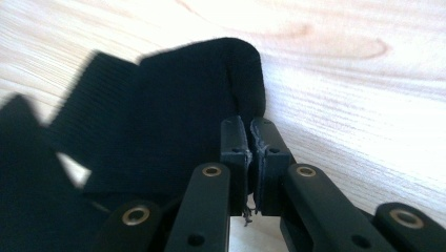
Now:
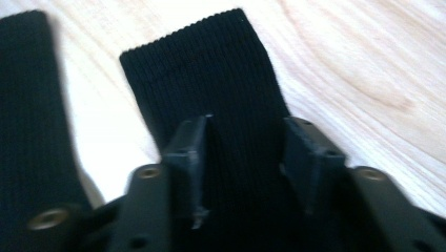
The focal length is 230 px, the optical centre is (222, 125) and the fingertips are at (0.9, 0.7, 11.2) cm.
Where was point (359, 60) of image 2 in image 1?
[256, 13]
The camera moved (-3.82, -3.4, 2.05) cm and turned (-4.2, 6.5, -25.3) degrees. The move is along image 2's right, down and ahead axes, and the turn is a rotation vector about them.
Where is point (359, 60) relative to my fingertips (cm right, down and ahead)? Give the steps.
In image 1: (256, 13)
Lens distortion: small
With the camera's turn undone = (256, 13) rotated by (4.2, -6.5, 25.3) degrees = (280, 15)
Disparity in x = 280 − 359 = -79 px
Pixels from centre = 280 − 222 = 58 px
Depth = (focal length × move right − pixels from centre × move ahead) / disparity = (230 × (-3.82) − 58 × 2.05) / (-79) = (-878.6 − 118.9) / (-79) = -997.5 / (-79) = 12.6 cm
Right of the camera = (x − centre x) × depth / focal length = (359 − 222) × 12.6 / 230 = 7.5 cm
Down from the camera = (y − centre y) × depth / focal length = (60 − 125) × 12.6 / 230 = -3.6 cm
From the fingertips = (right, down, depth) − fingertips = (7.5, -3.6, 12.6) − (0.9, 0.7, 11.2) = (6.6, -4.3, 1.4) cm
Between the fingers? no
